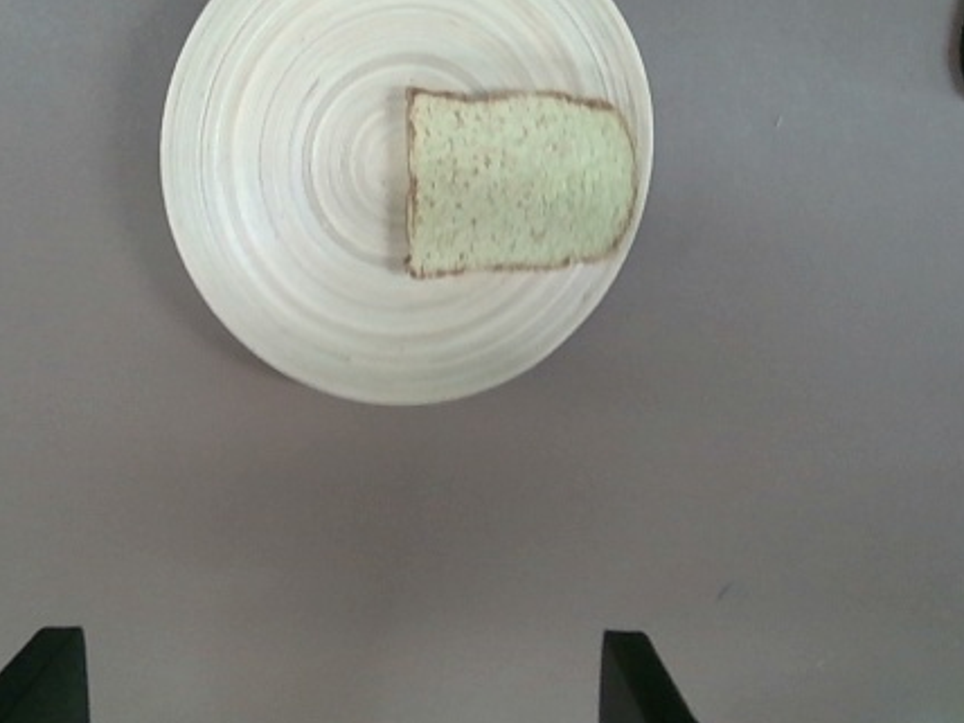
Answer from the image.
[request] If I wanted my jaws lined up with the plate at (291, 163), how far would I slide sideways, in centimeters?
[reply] 5.6 cm left
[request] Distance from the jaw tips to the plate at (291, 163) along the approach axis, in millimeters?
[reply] 384 mm
